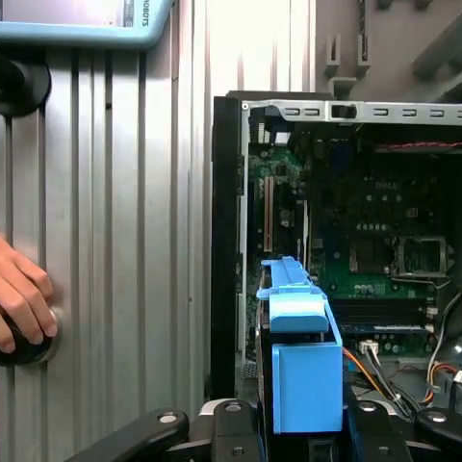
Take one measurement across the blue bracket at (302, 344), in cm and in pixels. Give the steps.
Actual size ~ 2.1 cm
Endpoints: (271, 348), (341, 340)
Size in the image = sqrt((341 - 271)**2 + (348 - 340)**2) = 70 px
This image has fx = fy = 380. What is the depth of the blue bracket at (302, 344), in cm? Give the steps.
Distance = focal length * actual size / size in the image = 380 * 2.1 / 70 = 11.4 cm
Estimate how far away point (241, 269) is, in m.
0.30
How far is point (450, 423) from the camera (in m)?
0.10
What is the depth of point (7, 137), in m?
0.46
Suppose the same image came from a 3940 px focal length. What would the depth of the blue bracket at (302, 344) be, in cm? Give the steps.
Distance = focal length * actual size / size in the image = 3940 * 2.1 / 70 = 118.2 cm
